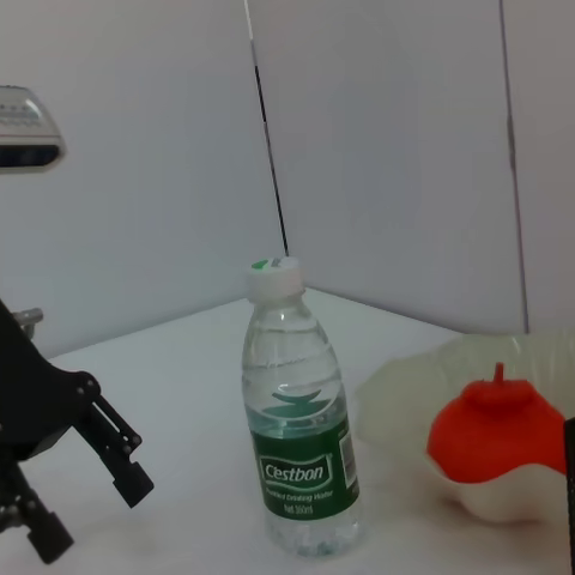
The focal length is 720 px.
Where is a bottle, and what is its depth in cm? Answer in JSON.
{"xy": [300, 433], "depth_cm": 41.7}
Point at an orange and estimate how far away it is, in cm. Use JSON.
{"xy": [491, 437], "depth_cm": 43.7}
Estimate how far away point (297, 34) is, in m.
0.87
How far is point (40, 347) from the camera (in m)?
0.93
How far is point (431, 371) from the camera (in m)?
0.56
